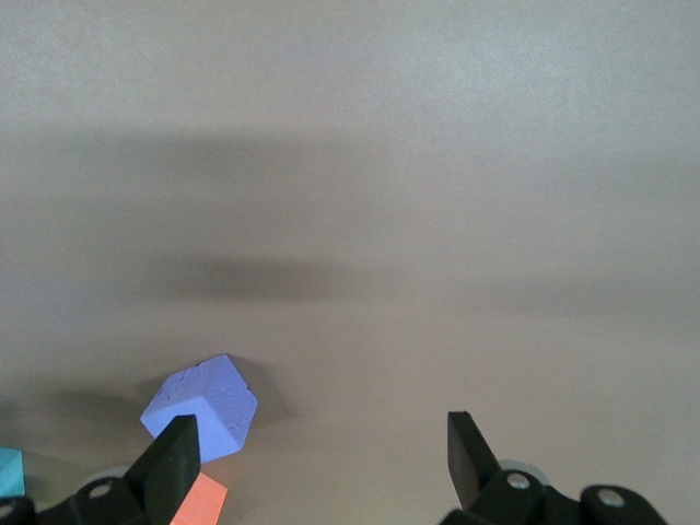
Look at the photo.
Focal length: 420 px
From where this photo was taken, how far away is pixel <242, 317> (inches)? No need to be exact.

I'd estimate 14 inches.

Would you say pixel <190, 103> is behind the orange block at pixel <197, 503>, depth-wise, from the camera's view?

Nope.

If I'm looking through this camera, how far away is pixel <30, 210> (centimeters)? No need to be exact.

It's roughly 33 centimeters from the lens.

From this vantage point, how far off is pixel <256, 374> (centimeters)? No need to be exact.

About 38 centimeters from the camera.

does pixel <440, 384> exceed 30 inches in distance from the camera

Nope.

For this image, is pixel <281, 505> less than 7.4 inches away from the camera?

Nope.

